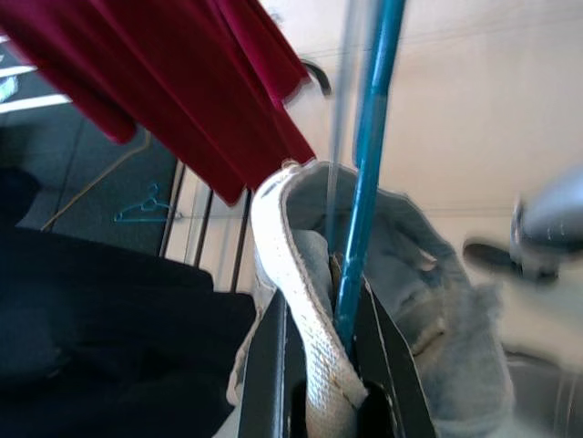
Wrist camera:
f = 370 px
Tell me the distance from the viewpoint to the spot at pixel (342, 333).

0.072 meters

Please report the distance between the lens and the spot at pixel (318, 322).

0.066 meters

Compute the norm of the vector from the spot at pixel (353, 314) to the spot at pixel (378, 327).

0.006 meters

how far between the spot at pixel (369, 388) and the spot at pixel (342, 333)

0.011 meters

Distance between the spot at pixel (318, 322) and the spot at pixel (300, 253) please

0.017 meters

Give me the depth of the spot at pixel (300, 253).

0.079 meters

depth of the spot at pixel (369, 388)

0.064 meters

